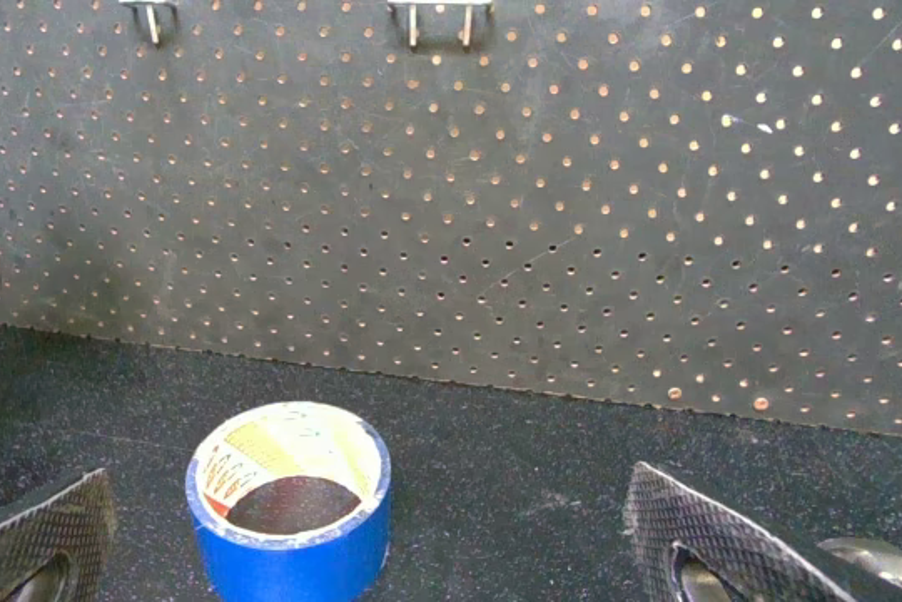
(1) Going sideways, which direction moves the gripper away from the pegboard at (577, 209): right or left?
Solution: Left
(2) To drag the pegboard at (577, 209) across to the blue tape roll at (316, 566), does it go up or down in the image?
Solution: Down
(3) Compared to the blue tape roll at (316, 566), is the pegboard at (577, 209) more to the left or to the right in this photo?
Solution: Right
(4) Would a 0.099 m advance along the gripper axis move the fingertips beyond the level of the pegboard at (577, 209)?
Solution: No
